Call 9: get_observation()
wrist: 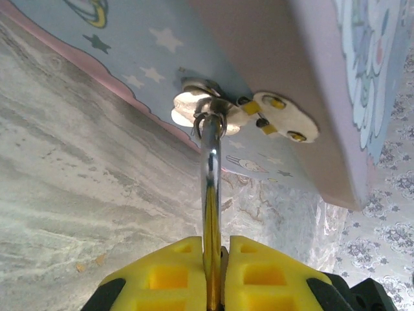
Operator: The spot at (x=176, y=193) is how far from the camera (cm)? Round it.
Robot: The image puts the spot at (x=176, y=193) at a depth of 12 cm.
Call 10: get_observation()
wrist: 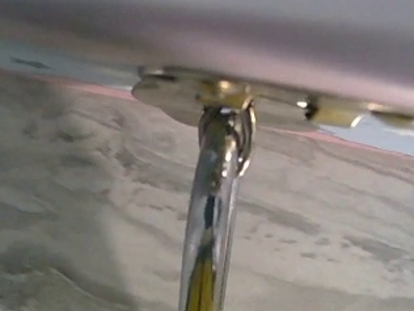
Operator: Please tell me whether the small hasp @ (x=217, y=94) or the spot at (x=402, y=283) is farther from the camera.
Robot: Of the small hasp @ (x=217, y=94) and the spot at (x=402, y=283), the more distant from the viewpoint is the spot at (x=402, y=283).
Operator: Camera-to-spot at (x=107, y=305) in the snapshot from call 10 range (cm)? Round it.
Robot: Along the camera's viewing axis, the spot at (x=107, y=305) in the snapshot from call 10 is 10 cm out.
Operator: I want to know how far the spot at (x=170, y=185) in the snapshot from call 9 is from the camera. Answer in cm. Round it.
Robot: Along the camera's viewing axis, the spot at (x=170, y=185) in the snapshot from call 9 is 12 cm out.
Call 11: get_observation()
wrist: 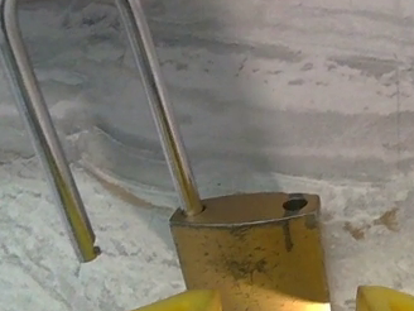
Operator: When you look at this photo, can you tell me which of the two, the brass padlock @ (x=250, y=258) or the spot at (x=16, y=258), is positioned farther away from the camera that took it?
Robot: From the camera's viewpoint, the farther of the brass padlock @ (x=250, y=258) and the spot at (x=16, y=258) is the spot at (x=16, y=258).
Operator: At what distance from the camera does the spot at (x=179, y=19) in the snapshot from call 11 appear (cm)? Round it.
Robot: The depth of the spot at (x=179, y=19) in the snapshot from call 11 is 12 cm.
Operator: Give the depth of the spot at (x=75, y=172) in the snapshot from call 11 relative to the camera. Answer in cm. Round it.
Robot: The range from the camera to the spot at (x=75, y=172) in the snapshot from call 11 is 13 cm.
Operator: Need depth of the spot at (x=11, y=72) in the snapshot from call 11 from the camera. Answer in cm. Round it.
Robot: The camera is separated from the spot at (x=11, y=72) in the snapshot from call 11 by 8 cm.
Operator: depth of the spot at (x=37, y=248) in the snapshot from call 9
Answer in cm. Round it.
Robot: The camera is separated from the spot at (x=37, y=248) in the snapshot from call 9 by 8 cm.
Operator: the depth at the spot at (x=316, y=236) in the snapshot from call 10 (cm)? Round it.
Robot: Measured from the camera, the spot at (x=316, y=236) in the snapshot from call 10 is 11 cm away.
